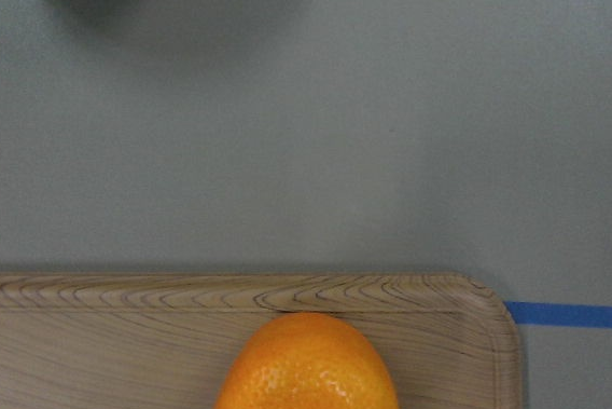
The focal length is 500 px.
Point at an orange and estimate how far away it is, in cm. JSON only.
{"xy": [306, 370], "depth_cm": 17.9}
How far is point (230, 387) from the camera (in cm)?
18.6
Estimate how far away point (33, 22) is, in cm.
24.6
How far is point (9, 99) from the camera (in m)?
0.244
